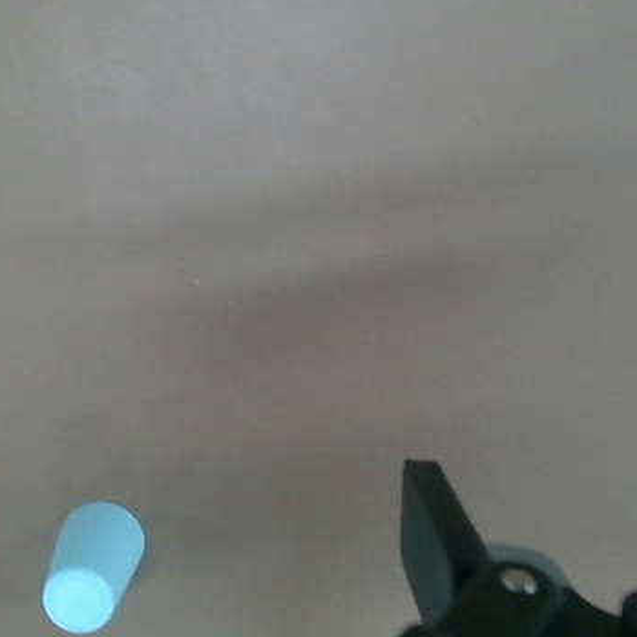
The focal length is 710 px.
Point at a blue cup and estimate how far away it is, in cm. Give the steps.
Location: (99, 552)
Edges: (54, 551), (128, 584)
Size in the image = sqrt((128 - 54)^2 + (584 - 551)^2) = 81 px
Physical size ≈ 6.5 cm
Depth = focal length * physical size / size in the image = 710 * 6.5 / 81 = 57.0 cm
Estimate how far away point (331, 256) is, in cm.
58.4
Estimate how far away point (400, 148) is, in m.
0.570
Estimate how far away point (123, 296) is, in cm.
59.4
